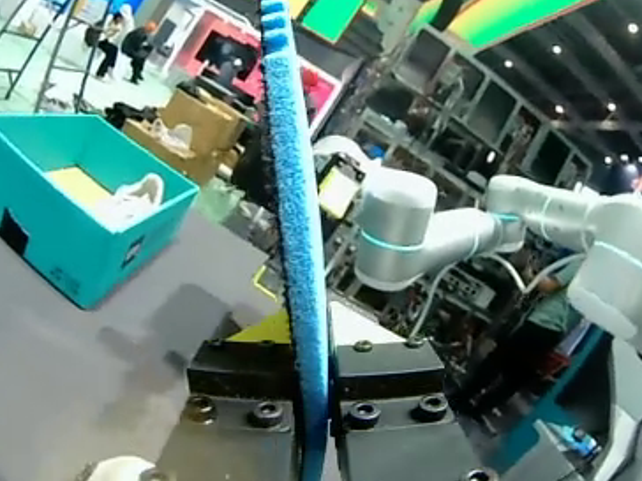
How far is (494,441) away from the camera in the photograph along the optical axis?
7.433ft

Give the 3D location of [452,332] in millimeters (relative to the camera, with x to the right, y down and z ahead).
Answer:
(1053, 783, 2874)

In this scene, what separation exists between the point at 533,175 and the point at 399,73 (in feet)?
4.045

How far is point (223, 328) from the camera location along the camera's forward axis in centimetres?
63.3

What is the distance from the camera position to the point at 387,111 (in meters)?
2.578

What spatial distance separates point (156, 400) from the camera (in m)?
0.402

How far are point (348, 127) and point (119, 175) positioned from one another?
78.44 inches

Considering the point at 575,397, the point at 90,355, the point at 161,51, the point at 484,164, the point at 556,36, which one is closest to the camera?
the point at 90,355

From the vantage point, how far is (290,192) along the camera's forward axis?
68mm

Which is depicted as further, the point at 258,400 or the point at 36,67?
the point at 36,67

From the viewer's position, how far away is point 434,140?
8.127 feet

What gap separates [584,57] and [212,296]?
6.500m

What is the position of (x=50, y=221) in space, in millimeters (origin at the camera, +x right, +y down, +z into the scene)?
(-355, -7, 398)

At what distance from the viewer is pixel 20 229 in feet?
1.313

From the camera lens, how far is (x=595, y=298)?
40.0cm

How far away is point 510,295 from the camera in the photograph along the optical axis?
2.700 meters

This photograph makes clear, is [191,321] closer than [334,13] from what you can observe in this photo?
Yes

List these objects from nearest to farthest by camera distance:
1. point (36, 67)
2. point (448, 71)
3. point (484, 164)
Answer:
point (448, 71) → point (484, 164) → point (36, 67)

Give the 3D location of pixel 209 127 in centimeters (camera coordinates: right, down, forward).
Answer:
(-99.3, -96.0, 306.4)

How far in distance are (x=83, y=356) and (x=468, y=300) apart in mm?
2761

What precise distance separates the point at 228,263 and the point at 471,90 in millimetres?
2063

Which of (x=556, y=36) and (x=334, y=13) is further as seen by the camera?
(x=334, y=13)

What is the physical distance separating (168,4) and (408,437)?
7344mm
